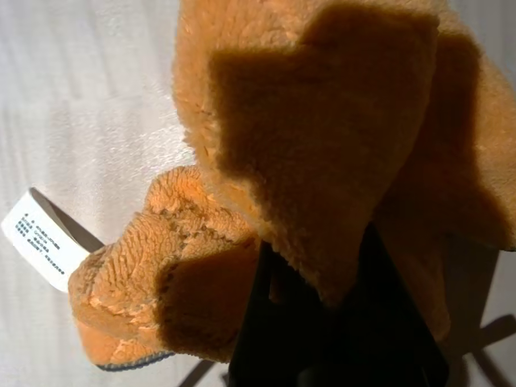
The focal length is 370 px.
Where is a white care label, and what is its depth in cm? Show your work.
Location: (54, 243)
Opposite edges: (29, 263), (67, 215)
Apparent size = √((67 - 29)² + (263 - 215)²) = 61 px
Physical size ≈ 2.7 cm
Depth = focal length · physical size / apparent size = 370 · 2.7 / 61 = 16.4 cm
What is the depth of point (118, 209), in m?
0.148
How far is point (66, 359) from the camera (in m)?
0.162
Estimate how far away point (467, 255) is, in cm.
15.3
